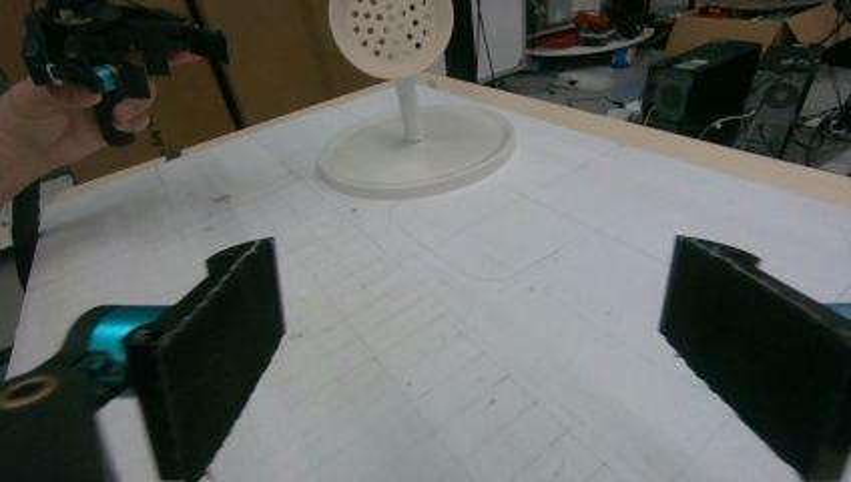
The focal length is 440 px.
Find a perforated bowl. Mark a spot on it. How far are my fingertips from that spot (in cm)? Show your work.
Where the fingertips would meet: pixel (459, 265), depth ≈ 11.2 cm
Perforated bowl: pixel (392, 33), depth ≈ 36.9 cm
Forward = object depth - fingertip depth = 36.9 - 11.2 = 25.7 cm
Right of the fingertips ≈ -3.7 cm
Down from the fingertips ≈ -18.2 cm
Total distance = √(forward² + right² + down²) = √(25.7² + (-3.7)² + (-18.2)²) = 31.7 cm
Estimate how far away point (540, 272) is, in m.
0.286
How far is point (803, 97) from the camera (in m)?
1.343
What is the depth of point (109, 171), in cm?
165.0
